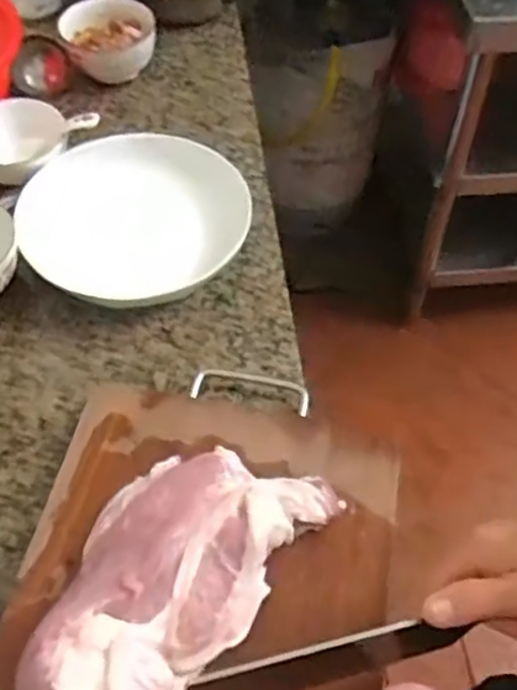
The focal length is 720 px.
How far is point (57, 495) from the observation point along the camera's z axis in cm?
55.5

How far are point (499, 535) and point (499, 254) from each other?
1.21 meters

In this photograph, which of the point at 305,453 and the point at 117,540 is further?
the point at 305,453

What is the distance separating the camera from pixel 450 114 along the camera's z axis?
1505 mm

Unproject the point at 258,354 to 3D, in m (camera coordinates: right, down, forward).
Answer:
(0.000, 0.008, 0.666)

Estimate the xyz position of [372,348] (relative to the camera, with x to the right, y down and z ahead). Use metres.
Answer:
(0.255, 0.007, 1.612)

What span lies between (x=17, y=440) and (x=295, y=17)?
1137mm

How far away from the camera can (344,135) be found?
1.54 metres

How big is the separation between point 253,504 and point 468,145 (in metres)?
0.95

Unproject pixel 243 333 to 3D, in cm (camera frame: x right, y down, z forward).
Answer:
(-1.4, -1.1, 67.8)

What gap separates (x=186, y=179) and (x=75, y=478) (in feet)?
1.16

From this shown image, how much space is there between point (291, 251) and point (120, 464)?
4.123ft

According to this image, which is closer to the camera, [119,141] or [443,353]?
[119,141]

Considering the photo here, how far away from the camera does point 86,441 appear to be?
58.2cm

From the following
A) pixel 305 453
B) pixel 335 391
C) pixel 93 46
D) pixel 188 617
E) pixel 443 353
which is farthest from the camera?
pixel 443 353

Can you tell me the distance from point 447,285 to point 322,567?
112.3 cm

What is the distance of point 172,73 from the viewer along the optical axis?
36.19 inches

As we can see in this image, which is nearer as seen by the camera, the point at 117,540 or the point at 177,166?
the point at 117,540

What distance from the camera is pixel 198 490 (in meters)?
0.53

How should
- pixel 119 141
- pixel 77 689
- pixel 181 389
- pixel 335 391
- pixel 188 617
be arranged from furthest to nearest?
pixel 335 391 > pixel 119 141 > pixel 181 389 > pixel 188 617 > pixel 77 689

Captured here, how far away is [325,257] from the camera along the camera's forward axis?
1.78m

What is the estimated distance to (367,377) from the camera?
157.6 centimetres

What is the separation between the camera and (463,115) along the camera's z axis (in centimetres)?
119.2
